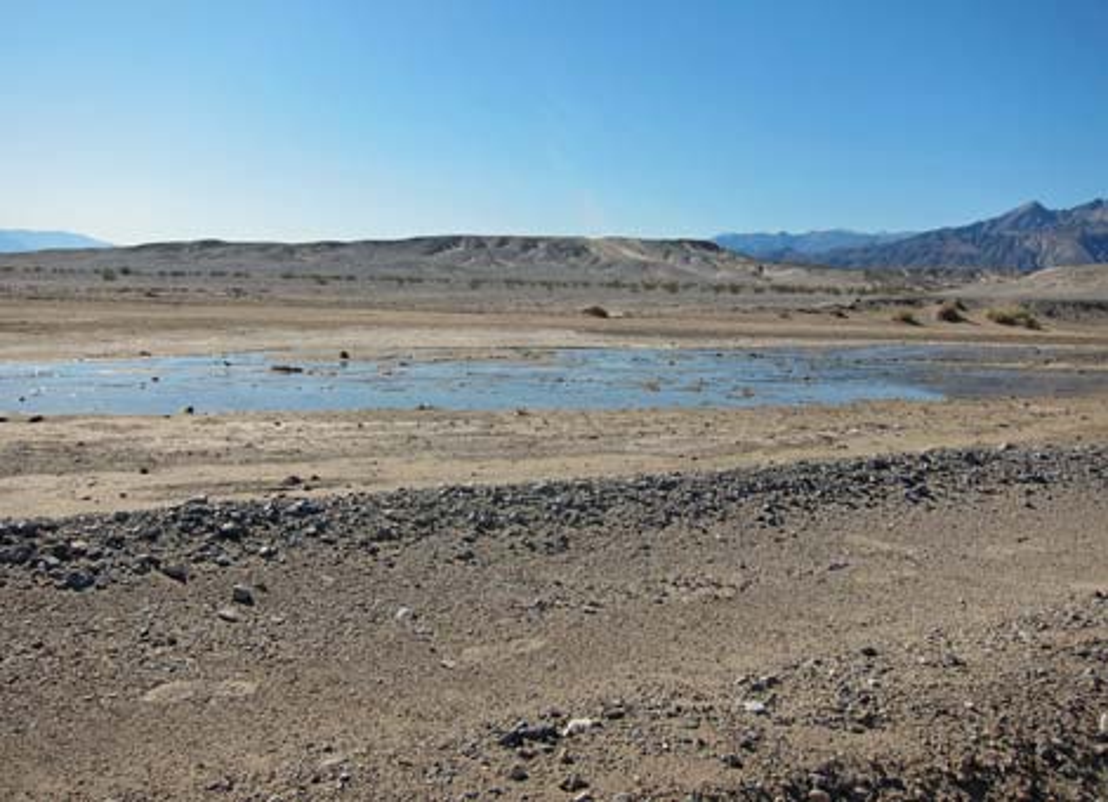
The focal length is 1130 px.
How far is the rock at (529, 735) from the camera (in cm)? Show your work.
Endpoints: (497, 740), (561, 735)
Real size ≈ 37.0 cm
Apparent size = √((561 − 497)² + (740 − 735)²) = 64 px
Distance = focal length × real size ÷ apparent size = 1130 × 37.0 ÷ 64 = 653.3 cm
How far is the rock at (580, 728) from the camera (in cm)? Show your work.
Endpoints: (562, 730), (595, 721)
Real size ≈ 20.4 cm
Apparent size = √((595 − 562)² + (730 − 721)²) = 34 px
Distance = focal length × real size ÷ apparent size = 1130 × 20.4 ÷ 34 = 678.0 cm
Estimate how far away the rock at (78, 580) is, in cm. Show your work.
Endpoints: (63, 579), (95, 583)
Real size ≈ 23.3 cm
Apparent size = √((95 − 63)² + (583 − 579)²) = 32 px
Distance = focal length × real size ÷ apparent size = 1130 × 23.3 ÷ 32 = 822.8 cm
